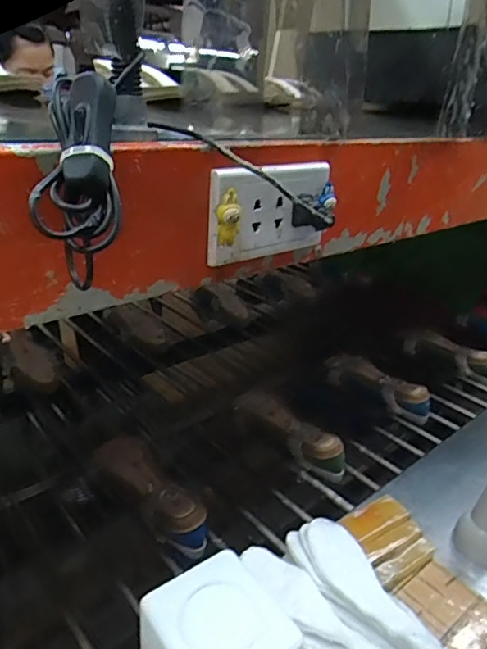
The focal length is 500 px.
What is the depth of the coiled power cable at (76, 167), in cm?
25.2
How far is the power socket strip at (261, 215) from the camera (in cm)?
38.2
